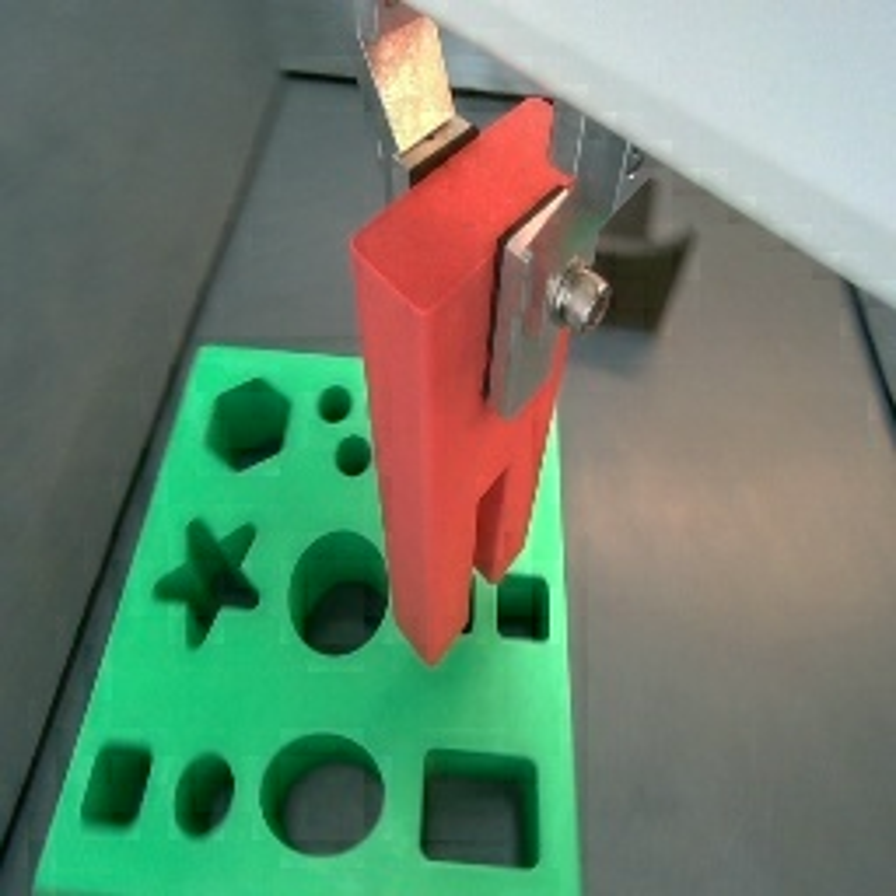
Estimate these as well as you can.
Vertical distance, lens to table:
318 mm.
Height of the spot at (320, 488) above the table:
49 mm.
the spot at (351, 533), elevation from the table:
47 mm.
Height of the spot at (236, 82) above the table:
32 mm.
